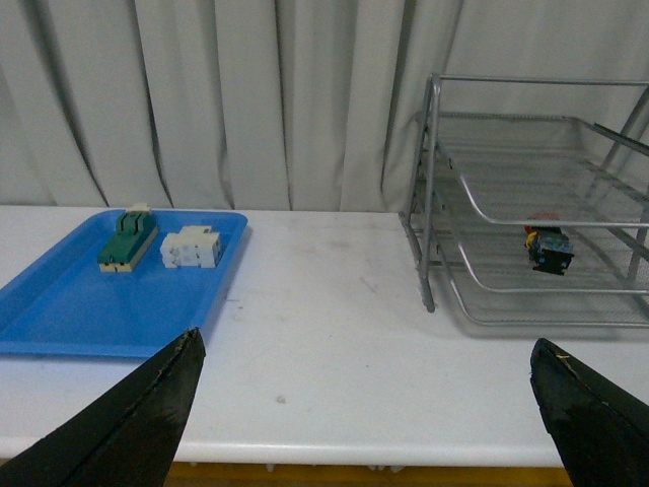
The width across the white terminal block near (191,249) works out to 83 mm.
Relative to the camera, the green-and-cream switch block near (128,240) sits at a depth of 590 mm.
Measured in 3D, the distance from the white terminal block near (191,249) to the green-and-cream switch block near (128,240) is 104 mm.
